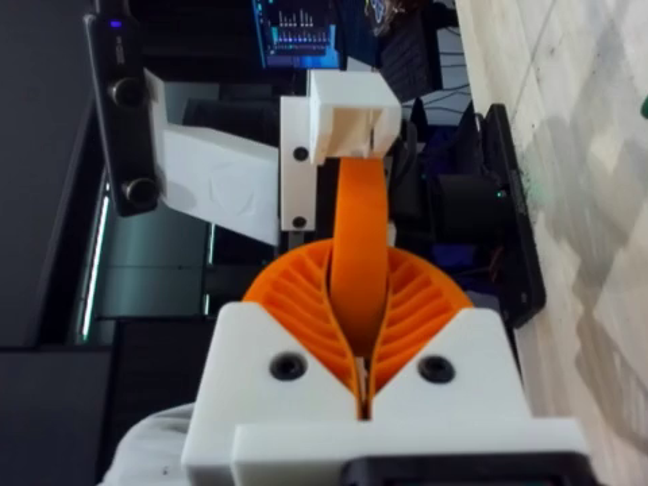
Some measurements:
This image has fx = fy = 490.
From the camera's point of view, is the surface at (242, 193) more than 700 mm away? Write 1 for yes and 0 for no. 0
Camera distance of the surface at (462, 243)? Somewhere near 453 mm.
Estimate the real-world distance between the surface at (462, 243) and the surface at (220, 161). It's about 265 mm.
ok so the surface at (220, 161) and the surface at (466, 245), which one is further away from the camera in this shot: The surface at (466, 245), I'd say.
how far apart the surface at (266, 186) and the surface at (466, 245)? About 255 mm apart.
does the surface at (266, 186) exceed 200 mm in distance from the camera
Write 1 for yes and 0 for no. 1
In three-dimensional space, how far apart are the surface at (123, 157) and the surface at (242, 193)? Looks like 62 mm.
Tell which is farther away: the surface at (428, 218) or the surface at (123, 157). The surface at (428, 218) is the more distant one.
